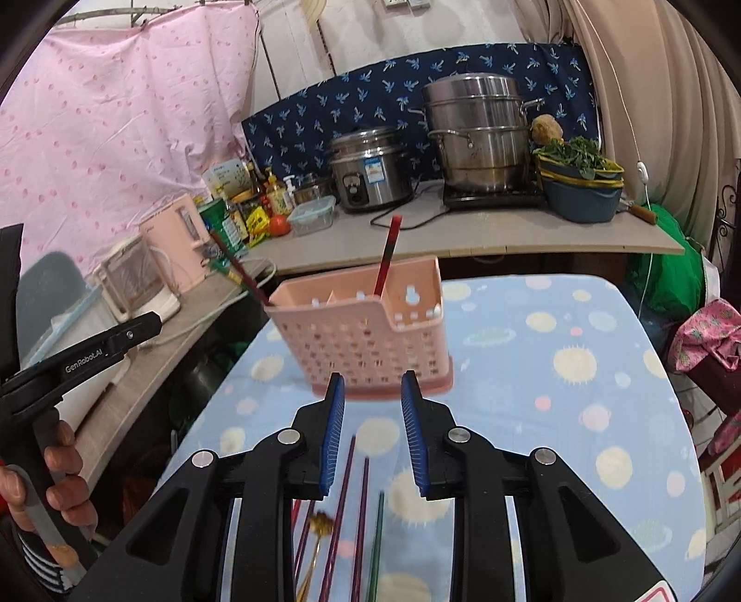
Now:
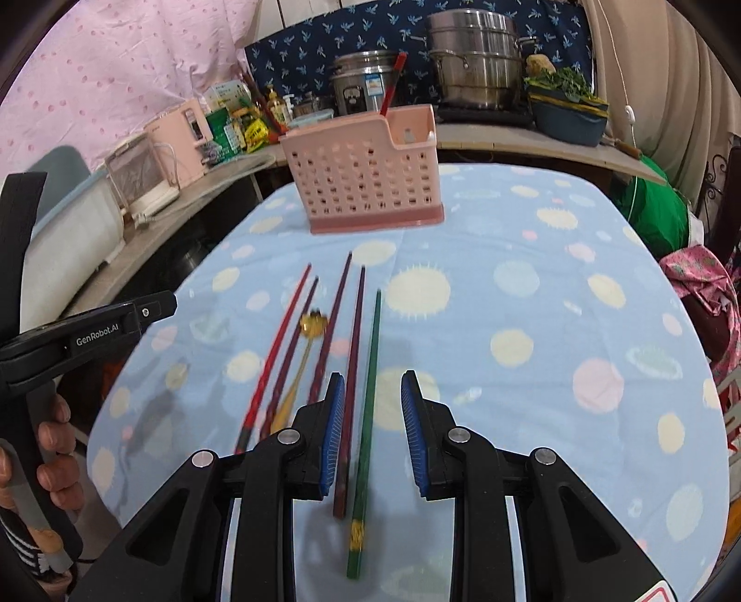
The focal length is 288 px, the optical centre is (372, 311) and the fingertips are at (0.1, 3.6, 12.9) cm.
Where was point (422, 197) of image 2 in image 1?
[428, 371]
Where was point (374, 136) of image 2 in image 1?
[370, 316]
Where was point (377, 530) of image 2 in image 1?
out of view
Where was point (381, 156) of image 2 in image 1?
[380, 337]
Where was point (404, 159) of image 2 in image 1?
[405, 339]
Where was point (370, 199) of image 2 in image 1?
[371, 374]
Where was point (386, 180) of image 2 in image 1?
[387, 358]
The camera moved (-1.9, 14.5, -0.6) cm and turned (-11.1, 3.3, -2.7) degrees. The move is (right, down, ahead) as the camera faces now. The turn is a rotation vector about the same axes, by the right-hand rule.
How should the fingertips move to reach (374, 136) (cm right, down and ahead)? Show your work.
Same point in image 1: (370, 316)
Lens distortion: too large to triangulate
Estimated depth ≈ 27.2 cm
Right of the camera ≈ 0.2 cm
Down from the camera ≈ -19.1 cm
From the fingertips = (right, down, depth) - fingertips = (0.2, -19.1, 27.2) - (0.1, 3.6, 12.9) = (0.1, -22.7, 14.3) cm
Between the fingers? no
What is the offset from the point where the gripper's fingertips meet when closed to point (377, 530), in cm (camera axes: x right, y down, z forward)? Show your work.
Same point in image 1: out of view, so can't triangulate
Estimated depth ≈ 13.4 cm
Right of the camera ≈ 0.3 cm
Down from the camera ≈ 13.0 cm
From the fingertips = (right, down, depth) - fingertips = (0.3, 13.0, 13.4) - (0.1, 3.6, 12.9) = (0.2, 9.4, 0.5) cm
Between the fingers? no
